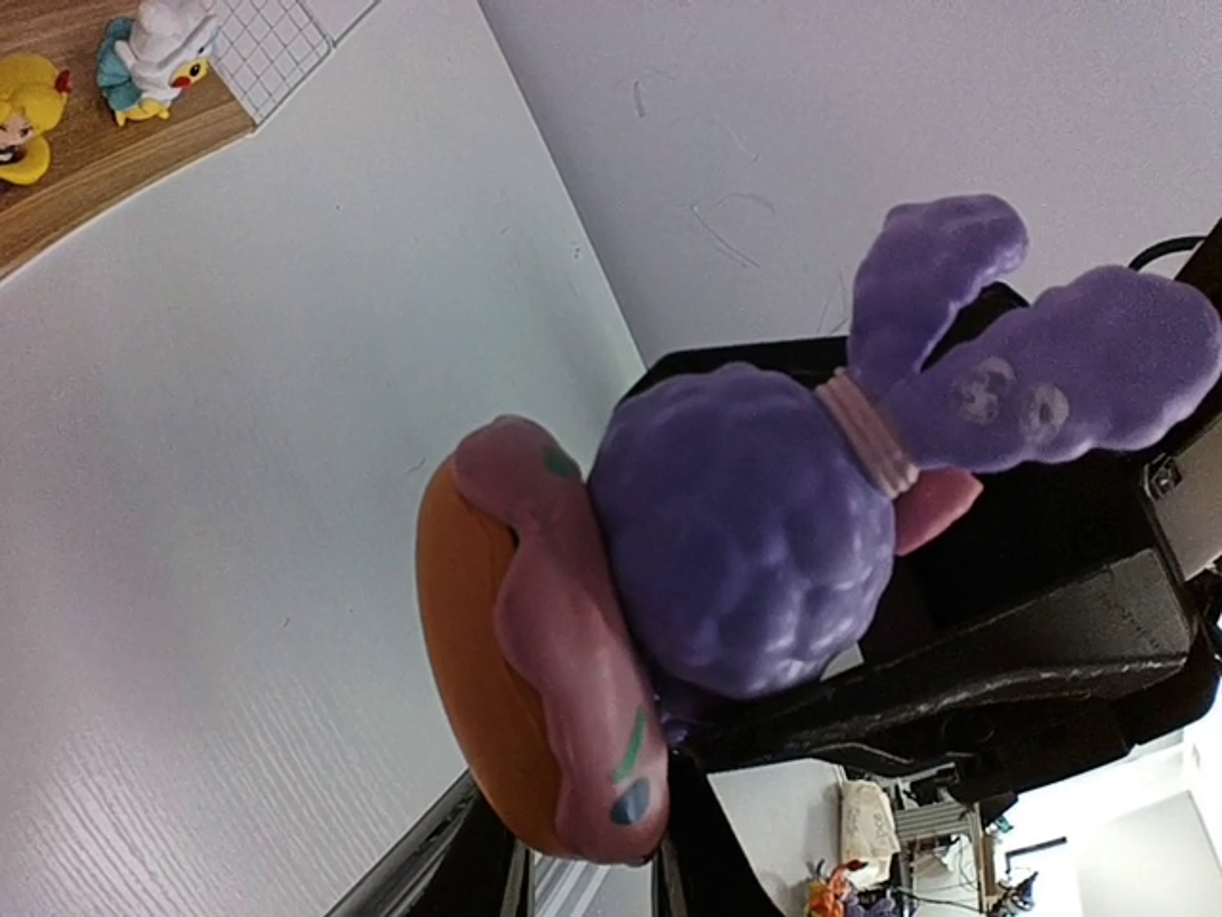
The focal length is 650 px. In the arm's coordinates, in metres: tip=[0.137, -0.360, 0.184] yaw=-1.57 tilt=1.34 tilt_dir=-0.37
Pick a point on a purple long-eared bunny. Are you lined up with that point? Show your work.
Purple long-eared bunny: pixel (745, 486)
Going straight down, the gripper lands at: (590, 784)
Gap right in the picture ≈ -0.031 m, after correcting for the viewing angle (in raw pixels, the point is right of the landing spot)
Gap up in the picture ≈ 0.023 m
Picture right, in the arm's axes = (cos(yaw), sin(yaw)) = (cos(-1.57), sin(-1.57)) = (0.001, -1.000)
Picture up, in the arm's axes = (-sin(yaw), cos(yaw)) = (1.000, 0.001)
Move = gap right × picture right + gap up × picture up = -0.031 × (0.001, -1.000) + 0.023 × (1.000, 0.001) = (0.023, 0.031) m
New position = tip + move = (0.137, -0.360) + (0.023, 0.031) = (0.160, -0.329) m
Distance to move = √(0.023² + 0.031²) = 0.039 m
Lined up (within 0.02 m)? 0.039 ≥ 0.02, so no
